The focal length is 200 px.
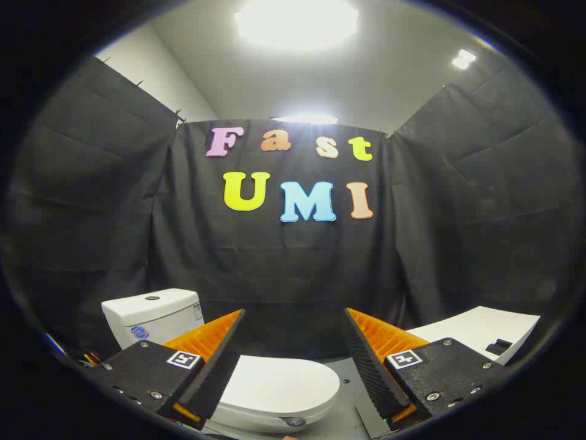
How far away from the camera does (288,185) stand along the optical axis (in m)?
1.294

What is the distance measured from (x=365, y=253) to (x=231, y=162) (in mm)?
1150

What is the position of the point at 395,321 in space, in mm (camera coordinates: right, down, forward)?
(605, 682, 926)

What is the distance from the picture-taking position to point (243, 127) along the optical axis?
1.494 metres

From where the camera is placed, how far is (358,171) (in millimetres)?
1380

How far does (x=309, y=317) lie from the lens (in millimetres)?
1018

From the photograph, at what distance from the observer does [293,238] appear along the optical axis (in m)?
1.167

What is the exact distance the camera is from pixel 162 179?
1206 mm

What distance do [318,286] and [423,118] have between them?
141.8 cm

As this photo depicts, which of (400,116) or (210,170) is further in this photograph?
(400,116)

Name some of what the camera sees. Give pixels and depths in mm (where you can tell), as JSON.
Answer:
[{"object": "white counter", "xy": [478, 330]}, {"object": "toilet lid", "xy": [277, 382]}, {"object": "white tank", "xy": [152, 315], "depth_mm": 345}]

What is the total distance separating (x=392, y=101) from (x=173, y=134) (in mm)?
2865

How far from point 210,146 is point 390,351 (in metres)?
1.660

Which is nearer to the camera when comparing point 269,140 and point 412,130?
point 412,130

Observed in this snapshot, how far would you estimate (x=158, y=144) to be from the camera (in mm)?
1203

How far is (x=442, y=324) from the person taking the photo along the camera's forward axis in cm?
41.1

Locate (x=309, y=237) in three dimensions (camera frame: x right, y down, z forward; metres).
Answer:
(0.096, 0.118, 1.178)
